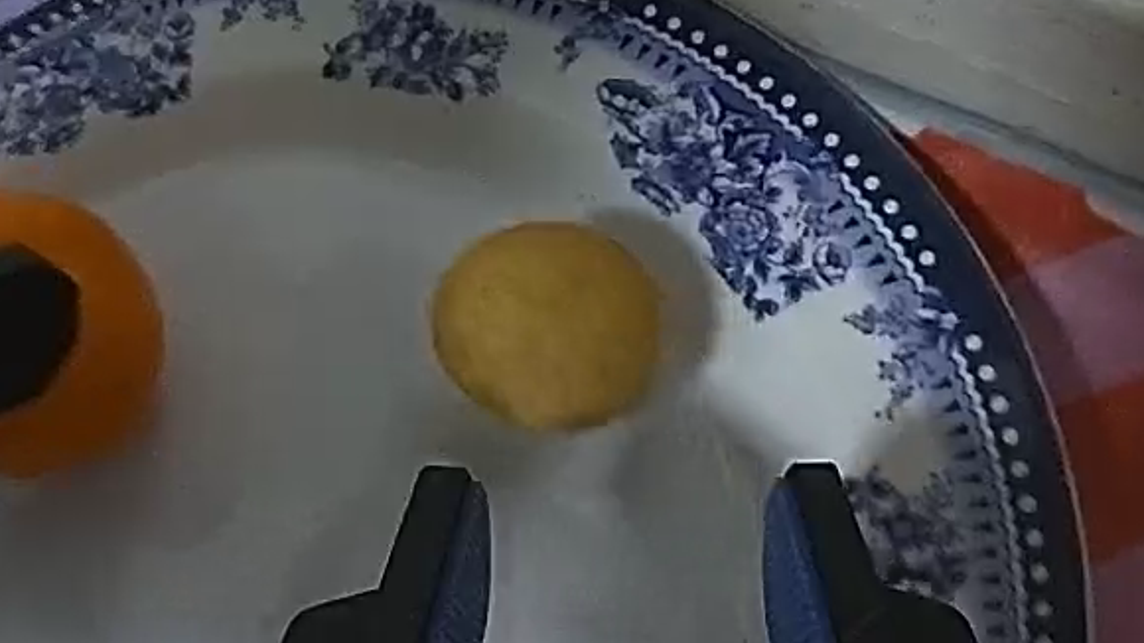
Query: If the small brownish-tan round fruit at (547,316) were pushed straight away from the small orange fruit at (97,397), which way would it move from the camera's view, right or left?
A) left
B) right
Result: B) right
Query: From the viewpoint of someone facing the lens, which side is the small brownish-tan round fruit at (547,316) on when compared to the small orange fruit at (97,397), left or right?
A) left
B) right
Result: A) left
